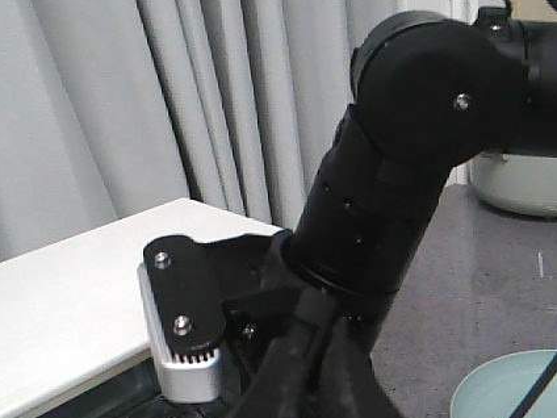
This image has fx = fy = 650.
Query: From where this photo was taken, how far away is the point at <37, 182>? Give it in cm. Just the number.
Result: 66.8
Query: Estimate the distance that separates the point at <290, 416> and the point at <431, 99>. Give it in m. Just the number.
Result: 0.174
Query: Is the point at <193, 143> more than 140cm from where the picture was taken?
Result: no
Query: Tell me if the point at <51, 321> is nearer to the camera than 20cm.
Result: no
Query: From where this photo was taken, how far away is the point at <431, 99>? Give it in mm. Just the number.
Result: 236
